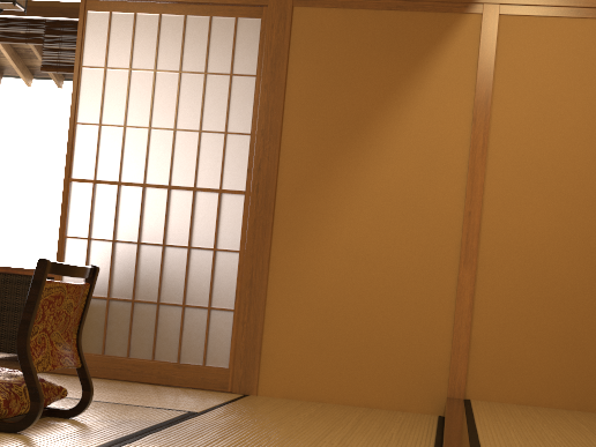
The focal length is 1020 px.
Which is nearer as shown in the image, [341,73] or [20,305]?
[341,73]

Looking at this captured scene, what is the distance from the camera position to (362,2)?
5.10m

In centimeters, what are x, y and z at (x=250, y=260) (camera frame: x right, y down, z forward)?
(-24, 18, 507)

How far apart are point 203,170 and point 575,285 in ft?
18.3

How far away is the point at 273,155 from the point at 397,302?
949 mm

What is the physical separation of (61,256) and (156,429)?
77.6 inches

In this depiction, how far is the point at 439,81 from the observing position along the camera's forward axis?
502 cm

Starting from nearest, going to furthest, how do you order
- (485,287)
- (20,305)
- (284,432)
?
(284,432) < (485,287) < (20,305)

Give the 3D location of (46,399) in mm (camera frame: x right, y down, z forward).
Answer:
(-860, 600, 3451)

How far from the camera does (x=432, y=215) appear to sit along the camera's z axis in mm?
4966

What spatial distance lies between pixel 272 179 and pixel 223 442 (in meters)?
2.01

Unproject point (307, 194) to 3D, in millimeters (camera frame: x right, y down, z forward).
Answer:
(47, -140, 5064)

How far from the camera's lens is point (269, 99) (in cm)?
513

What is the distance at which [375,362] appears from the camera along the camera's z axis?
16.2ft

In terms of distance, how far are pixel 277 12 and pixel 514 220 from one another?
155cm

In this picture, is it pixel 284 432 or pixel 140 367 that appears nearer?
pixel 284 432

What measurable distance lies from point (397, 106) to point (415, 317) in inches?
40.3

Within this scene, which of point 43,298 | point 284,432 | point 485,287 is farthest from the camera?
point 485,287

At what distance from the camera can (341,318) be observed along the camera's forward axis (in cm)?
499

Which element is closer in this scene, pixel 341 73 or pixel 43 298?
pixel 43 298

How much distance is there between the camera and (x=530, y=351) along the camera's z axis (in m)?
4.84

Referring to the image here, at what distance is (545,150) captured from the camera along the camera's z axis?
193 inches

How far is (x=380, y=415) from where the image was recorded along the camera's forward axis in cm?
464
